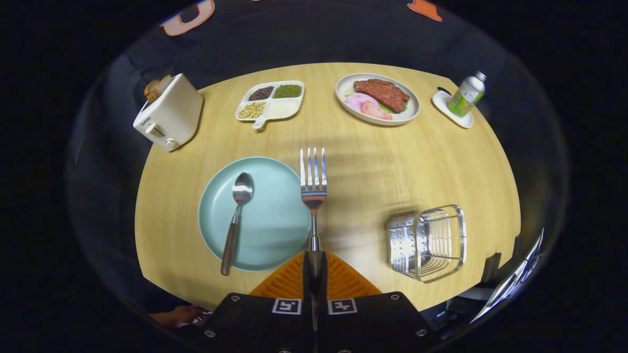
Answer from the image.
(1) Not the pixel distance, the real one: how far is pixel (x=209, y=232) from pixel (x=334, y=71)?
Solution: 22.1in.
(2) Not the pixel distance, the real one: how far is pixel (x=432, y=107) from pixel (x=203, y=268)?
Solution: 26.7in.
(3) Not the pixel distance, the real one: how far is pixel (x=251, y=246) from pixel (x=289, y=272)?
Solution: 6.9in.
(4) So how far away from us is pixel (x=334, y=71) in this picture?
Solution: 16.7in.
